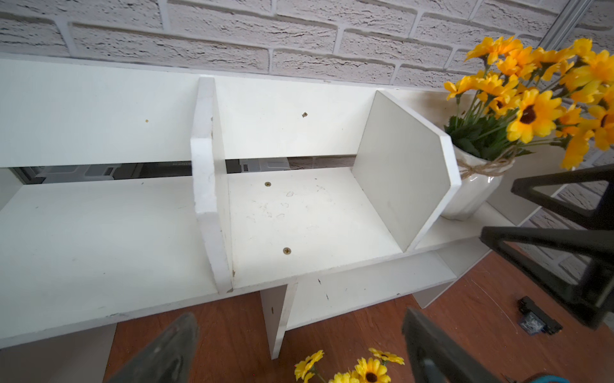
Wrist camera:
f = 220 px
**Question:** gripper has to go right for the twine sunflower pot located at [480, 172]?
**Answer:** Yes.

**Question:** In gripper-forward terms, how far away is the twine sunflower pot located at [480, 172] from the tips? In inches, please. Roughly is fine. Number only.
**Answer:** 6

